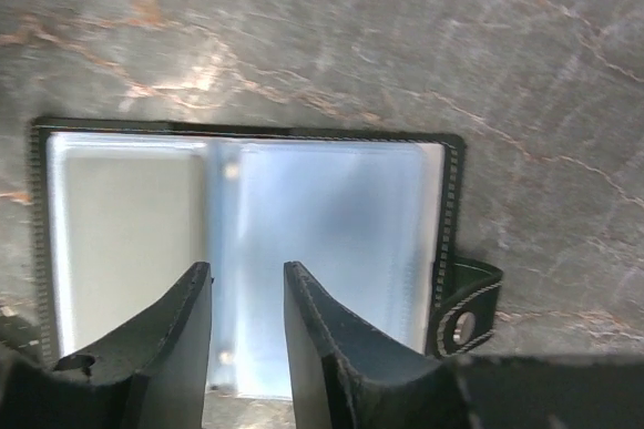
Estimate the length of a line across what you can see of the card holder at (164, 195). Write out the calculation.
True span ≈ 17.6 cm
Edges: (37, 253), (498, 272)
Span in pixels = √((498 − 37)² + (272 − 253)²) = 461 px
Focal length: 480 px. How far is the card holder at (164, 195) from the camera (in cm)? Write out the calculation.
Depth = focal length × true span / span in pixels = 480 × 17.6 / 461 = 18.3 cm
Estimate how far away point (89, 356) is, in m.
0.077
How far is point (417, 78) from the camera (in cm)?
15.8
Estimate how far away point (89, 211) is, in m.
0.188
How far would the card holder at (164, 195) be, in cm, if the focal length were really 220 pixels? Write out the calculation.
Depth = focal length × true span / span in pixels = 220 × 17.6 / 461 = 8.4 cm
